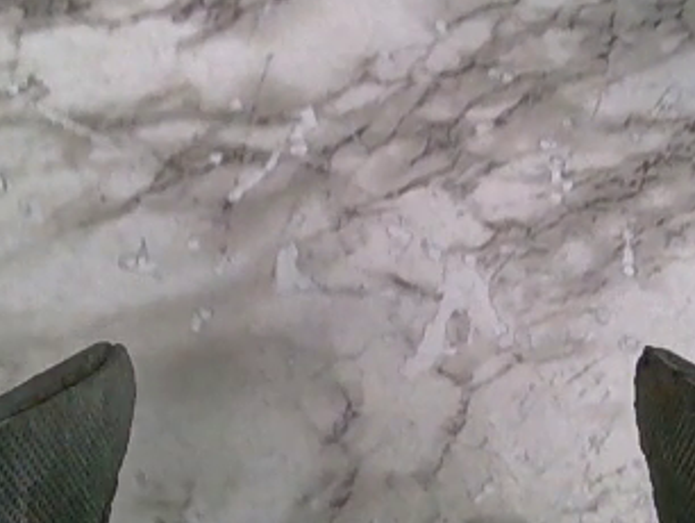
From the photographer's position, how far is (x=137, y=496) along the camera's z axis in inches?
9.94

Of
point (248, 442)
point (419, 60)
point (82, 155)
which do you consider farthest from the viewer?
point (419, 60)

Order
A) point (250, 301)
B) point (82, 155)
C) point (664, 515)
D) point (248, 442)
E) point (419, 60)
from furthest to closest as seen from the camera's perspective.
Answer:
point (419, 60) → point (82, 155) → point (250, 301) → point (248, 442) → point (664, 515)

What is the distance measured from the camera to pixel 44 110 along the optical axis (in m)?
0.31

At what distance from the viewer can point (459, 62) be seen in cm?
33.3

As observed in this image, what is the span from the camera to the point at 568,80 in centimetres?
33.1

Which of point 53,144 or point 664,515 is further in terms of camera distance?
point 53,144

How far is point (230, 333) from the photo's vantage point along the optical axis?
0.909 ft

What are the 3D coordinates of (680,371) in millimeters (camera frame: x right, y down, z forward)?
(49, 16, 128)

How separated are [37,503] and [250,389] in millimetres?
158

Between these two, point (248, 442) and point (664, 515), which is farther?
point (248, 442)

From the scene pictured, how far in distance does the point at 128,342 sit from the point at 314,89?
11.3 cm

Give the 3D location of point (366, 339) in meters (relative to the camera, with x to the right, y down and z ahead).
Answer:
(0.006, 0.024, 0.278)

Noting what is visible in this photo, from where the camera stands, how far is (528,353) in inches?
10.97

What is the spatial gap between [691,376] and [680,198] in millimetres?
201

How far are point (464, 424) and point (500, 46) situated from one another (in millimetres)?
151

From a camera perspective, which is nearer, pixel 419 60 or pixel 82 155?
pixel 82 155

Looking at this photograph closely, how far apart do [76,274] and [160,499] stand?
7.7 cm

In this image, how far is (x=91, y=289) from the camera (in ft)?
0.92

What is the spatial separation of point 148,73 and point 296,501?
0.16 m

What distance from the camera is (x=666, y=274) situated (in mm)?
294

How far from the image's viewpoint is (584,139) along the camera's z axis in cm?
31.9

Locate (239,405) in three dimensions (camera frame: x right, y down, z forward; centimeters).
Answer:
(-3.2, 4.3, 26.6)
